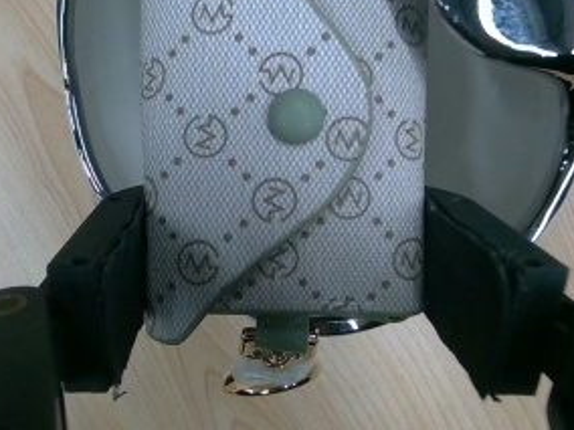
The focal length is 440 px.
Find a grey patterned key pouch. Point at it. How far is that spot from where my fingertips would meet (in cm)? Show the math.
Where the fingertips would meet: pixel (278, 213), depth: about 11.2 cm
Grey patterned key pouch: pixel (281, 136), depth: about 8.2 cm
Forward = object depth - fingertip depth = 8.2 - 11.2 = -3.0 cm
Right of the fingertips: about -0.2 cm
Down from the fingertips: about -1.6 cm
Distance = sqrt(forward^2 + right^2 + down^2) = sqrt((-3.0)^2 + (-0.2)^2 + (-1.6)^2) = 3.4 cm
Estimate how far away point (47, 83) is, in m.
0.19
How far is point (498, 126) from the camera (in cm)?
10.0
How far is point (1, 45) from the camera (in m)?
0.18
